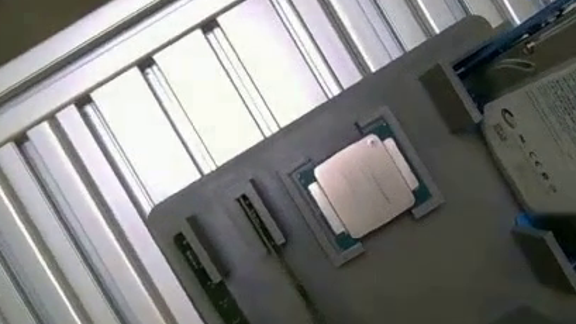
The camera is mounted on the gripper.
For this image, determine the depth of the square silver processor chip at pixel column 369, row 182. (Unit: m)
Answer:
0.276 m
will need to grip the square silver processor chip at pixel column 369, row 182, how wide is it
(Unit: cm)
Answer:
4.8 cm
